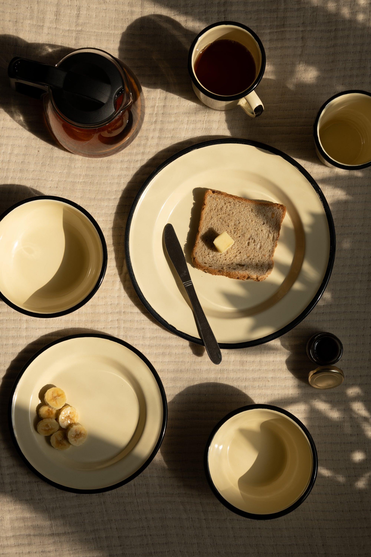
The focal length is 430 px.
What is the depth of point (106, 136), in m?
0.51
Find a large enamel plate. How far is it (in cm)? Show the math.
Location: (227, 294)
Opposite edges: (138, 194), (322, 291)
Size in the image = sqrt((322 - 138)^2 + (291 - 194)^2) = 208 px
Physical size: about 26.3 cm
Depth = focal length * physical size / size in the image = 430 * 26.3 / 208 = 54.4 cm
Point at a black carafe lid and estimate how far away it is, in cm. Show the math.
Location: (73, 84)
Opposite edges: (8, 70), (130, 99)
Size in the image = sqrt((130 - 8)^2 + (99 - 70)^2) = 125 px
Physical size: about 13.6 cm
Depth = focal length * physical size / size in the image = 430 * 13.6 / 125 = 46.8 cm
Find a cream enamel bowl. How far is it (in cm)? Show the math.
Location: (261, 461)
Opposite edges: (236, 410), (285, 513)
Size in the image = sqrt((285 - 236)^2 + (513 - 410)^2) = 114 px
Physical size: about 14.3 cm
Depth = focal length * physical size / size in the image = 430 * 14.3 / 114 = 53.9 cm
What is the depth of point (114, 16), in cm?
55.6
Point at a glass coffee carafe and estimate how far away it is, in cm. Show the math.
Location: (84, 99)
Opposite edges: (11, 60), (139, 130)
Size in the image = sqrt((139 - 11)^2 + (130 - 60)^2) = 146 px
Physical size: about 16.0 cm
Depth = focal length * physical size / size in the image = 430 * 16.0 / 146 = 47.1 cm
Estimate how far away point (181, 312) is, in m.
0.55
